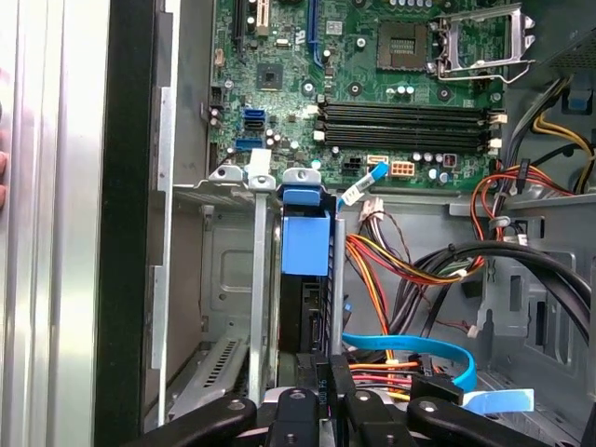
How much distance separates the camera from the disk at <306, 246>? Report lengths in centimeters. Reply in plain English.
In this image, the depth of the disk at <306, 246> is roughly 16.7 cm.
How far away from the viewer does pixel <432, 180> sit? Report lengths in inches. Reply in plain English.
Pixel <432, 180> appears at a camera distance of 12.1 in.
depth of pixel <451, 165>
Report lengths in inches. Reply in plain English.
Seen from the camera, pixel <451, 165> lies at a depth of 11.9 in.
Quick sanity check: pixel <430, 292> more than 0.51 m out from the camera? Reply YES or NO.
NO
